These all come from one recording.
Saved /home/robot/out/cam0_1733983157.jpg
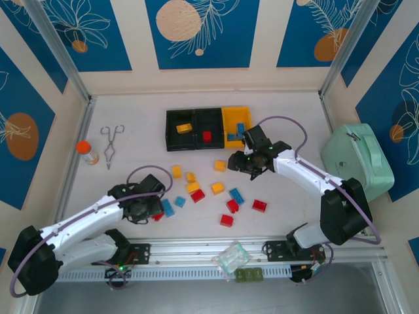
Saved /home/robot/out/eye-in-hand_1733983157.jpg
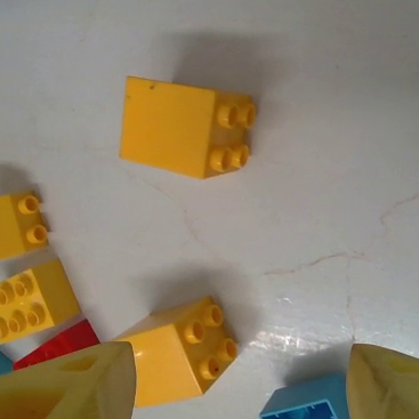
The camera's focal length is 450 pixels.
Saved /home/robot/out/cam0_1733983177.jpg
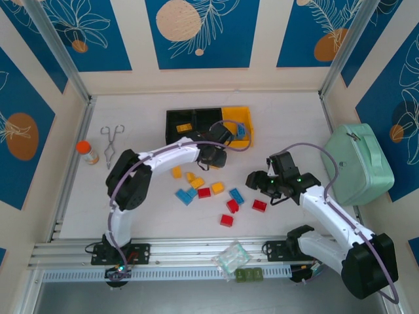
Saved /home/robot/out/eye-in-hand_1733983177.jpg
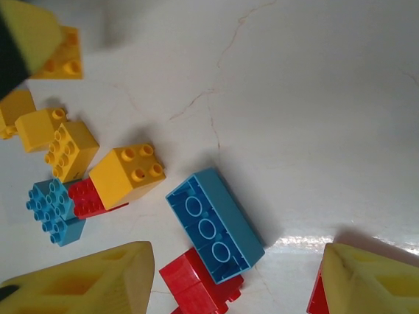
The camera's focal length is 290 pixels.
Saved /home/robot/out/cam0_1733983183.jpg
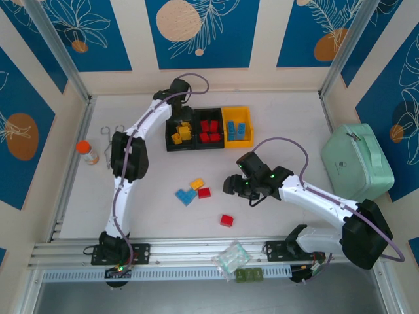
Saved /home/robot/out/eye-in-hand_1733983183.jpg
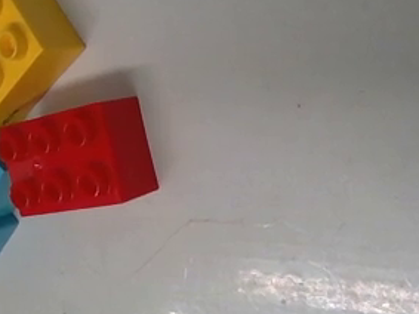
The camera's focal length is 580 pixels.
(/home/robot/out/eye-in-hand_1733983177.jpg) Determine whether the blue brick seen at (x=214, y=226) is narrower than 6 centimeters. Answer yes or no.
yes
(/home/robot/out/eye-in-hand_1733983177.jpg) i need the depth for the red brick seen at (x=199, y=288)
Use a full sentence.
Seen from the camera, the red brick seen at (x=199, y=288) lies at a depth of 17.4 centimeters.
